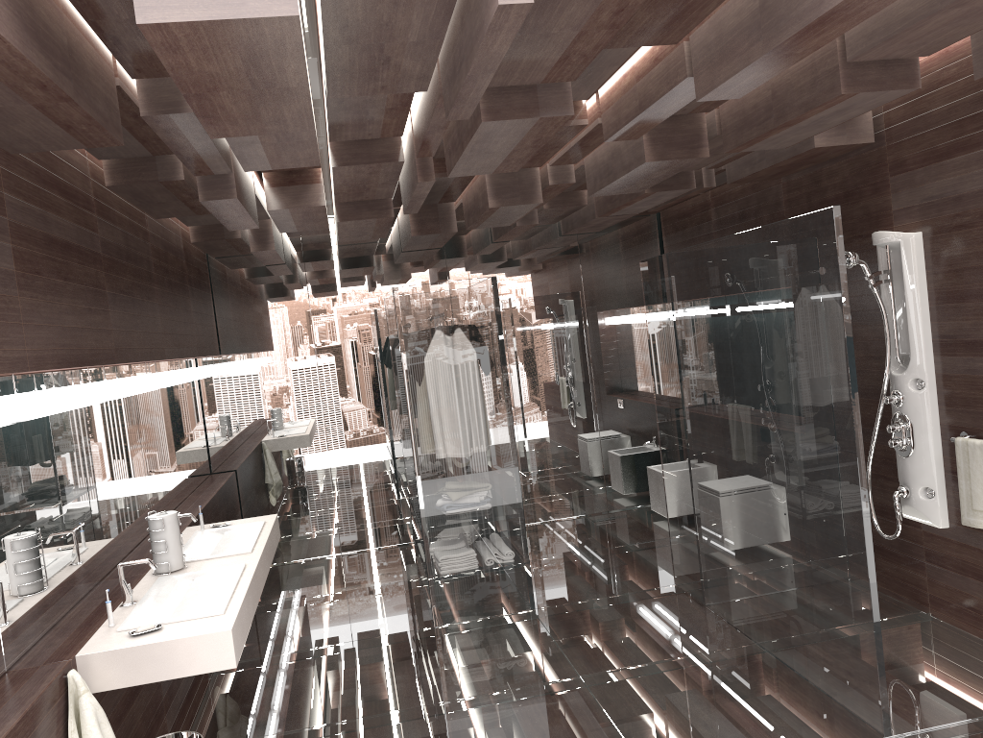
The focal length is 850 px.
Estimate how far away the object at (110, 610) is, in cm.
299.8
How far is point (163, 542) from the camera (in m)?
3.644
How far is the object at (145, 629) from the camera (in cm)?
288.8
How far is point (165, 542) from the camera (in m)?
3.646
